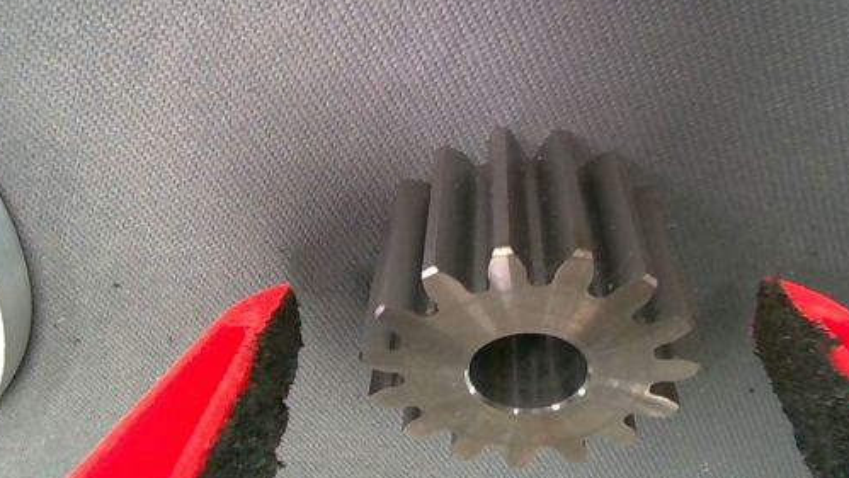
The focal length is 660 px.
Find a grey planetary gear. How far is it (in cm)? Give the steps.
Position in the image: (524, 307)
Endpoints: (363, 342), (672, 259)
Span in the image = sqrt((672 - 363)**2 + (342 - 259)**2) = 320 px
Physical span ~ 3.9 cm
Depth = focal length * physical span / span in the image = 660 * 3.9 / 320 = 8.0 cm
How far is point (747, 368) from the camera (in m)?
0.112
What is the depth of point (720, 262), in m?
0.099
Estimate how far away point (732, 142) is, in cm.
8.7
